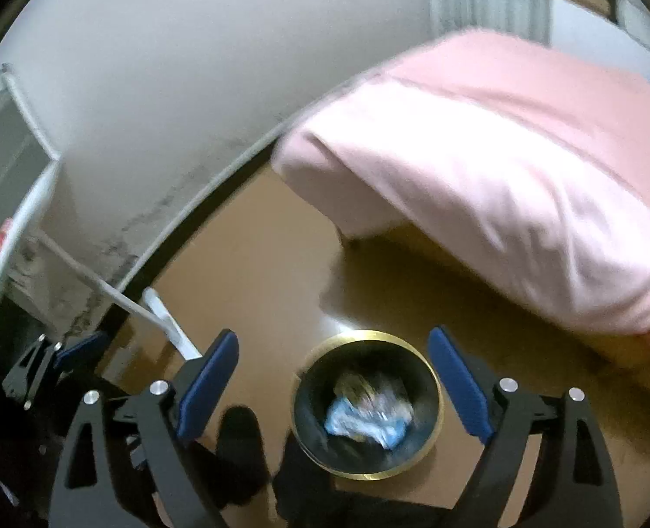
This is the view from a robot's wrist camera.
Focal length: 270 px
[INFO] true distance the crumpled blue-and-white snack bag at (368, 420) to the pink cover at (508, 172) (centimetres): 52.1
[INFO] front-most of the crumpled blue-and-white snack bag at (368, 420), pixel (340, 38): crumpled blue-and-white snack bag at (368, 420)
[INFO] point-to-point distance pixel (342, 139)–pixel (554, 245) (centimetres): 34.5
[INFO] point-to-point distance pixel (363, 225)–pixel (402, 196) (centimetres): 13.0
